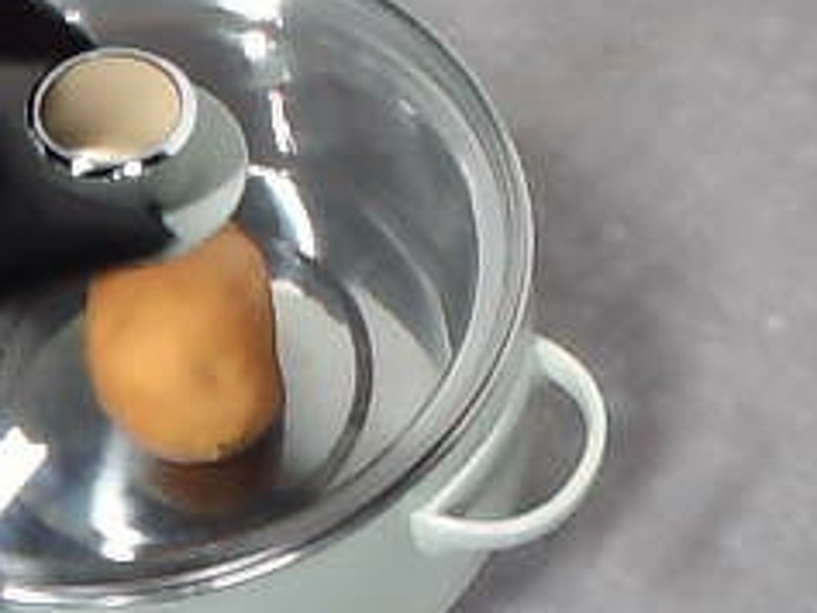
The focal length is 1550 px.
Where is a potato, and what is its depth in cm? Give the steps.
Location: (184, 332)
Edges: (95, 392), (272, 325)
Size in the image = √((272 − 95)² + (392 − 325)²) = 189 px
Actual size ≈ 6.0 cm
Distance from the camera = focal length × actual size ÷ size in the image = 1550 × 6.0 ÷ 189 = 49.2 cm
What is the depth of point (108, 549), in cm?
51.5
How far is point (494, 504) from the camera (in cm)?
48.0
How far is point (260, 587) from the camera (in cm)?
41.9
